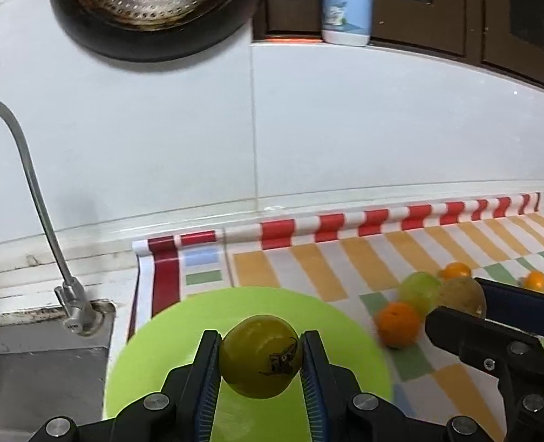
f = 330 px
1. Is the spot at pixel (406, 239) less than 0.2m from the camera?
no
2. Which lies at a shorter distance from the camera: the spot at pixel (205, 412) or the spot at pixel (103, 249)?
the spot at pixel (205, 412)
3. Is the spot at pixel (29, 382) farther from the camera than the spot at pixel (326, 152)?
no
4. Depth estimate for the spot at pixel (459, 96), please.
0.402m
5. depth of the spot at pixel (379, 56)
0.355m
